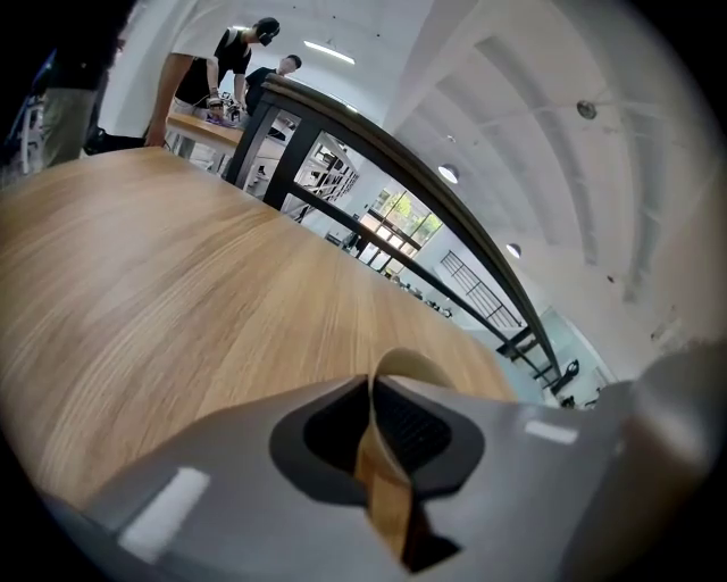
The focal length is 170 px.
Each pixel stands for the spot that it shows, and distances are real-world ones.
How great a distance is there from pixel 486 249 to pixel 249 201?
0.660 meters

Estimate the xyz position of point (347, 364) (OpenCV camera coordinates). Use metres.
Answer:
(-0.022, 0.074, 0.164)

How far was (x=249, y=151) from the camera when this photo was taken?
1.111ft

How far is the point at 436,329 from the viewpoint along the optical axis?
1.213 ft

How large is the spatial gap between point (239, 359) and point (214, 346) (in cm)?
2.1

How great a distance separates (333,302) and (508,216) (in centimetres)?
736.0

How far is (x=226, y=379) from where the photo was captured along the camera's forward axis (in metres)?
0.089

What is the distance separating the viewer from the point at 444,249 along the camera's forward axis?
7.624 m

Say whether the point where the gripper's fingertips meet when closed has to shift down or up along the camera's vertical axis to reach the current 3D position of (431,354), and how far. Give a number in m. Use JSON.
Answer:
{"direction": "down", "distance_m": 0.057}

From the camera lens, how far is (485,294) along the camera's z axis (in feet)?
19.592

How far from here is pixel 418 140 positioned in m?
4.833

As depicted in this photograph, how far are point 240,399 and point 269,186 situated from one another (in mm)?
503

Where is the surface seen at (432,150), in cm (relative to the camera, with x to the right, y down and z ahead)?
(224.6, -499.9, 490.1)

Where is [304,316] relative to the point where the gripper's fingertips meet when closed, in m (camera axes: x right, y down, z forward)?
(-0.075, -0.026, 0.062)

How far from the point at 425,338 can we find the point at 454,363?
0.293 feet

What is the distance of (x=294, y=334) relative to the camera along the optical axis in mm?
150

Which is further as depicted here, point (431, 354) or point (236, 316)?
point (431, 354)

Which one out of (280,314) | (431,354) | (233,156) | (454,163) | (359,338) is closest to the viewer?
(280,314)

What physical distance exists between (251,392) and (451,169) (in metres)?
4.427

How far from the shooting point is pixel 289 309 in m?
0.165

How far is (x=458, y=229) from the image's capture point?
0.473 m

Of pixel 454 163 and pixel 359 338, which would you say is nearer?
pixel 359 338

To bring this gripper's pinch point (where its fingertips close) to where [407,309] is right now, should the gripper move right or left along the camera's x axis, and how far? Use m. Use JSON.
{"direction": "right", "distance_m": 0.070}

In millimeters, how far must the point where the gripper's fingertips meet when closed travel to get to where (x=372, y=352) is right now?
90

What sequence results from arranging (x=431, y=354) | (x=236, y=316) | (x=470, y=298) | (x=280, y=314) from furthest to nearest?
1. (x=470, y=298)
2. (x=431, y=354)
3. (x=280, y=314)
4. (x=236, y=316)

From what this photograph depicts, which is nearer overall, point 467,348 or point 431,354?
point 431,354

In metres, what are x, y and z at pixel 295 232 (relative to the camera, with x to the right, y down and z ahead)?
(-0.128, -0.103, 0.280)
